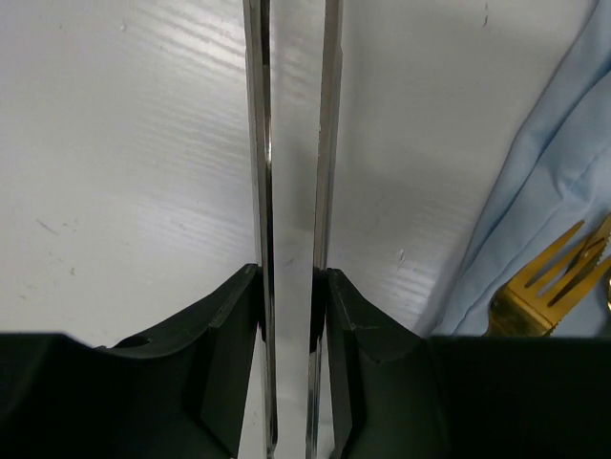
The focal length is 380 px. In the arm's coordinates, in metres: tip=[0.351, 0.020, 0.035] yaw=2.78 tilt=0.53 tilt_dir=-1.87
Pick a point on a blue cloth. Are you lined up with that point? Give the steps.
Blue cloth: at (552, 185)
Spot straight below the gripper: (294, 252)
Offset right in the image ≈ 0.099 m
Offset up in the image ≈ 0.035 m
Image right, in the arm's axes = (cos(yaw), sin(yaw)) = (cos(2.78), sin(2.78)) = (-0.935, 0.354)
Image up, in the arm's axes = (-sin(yaw), cos(yaw)) = (-0.354, -0.935)
Move = offset right × image right + offset up × image up = 0.099 × (-0.935, 0.354) + 0.035 × (-0.354, -0.935) = (-0.105, 0.002) m
New position = tip + move = (0.351, 0.020) + (-0.105, 0.002) = (0.246, 0.022) m
Length of the move = √((-0.105)² + 0.002²) = 0.105 m
Lined up (within 0.02 m)? 0.105 ≥ 0.02, so no
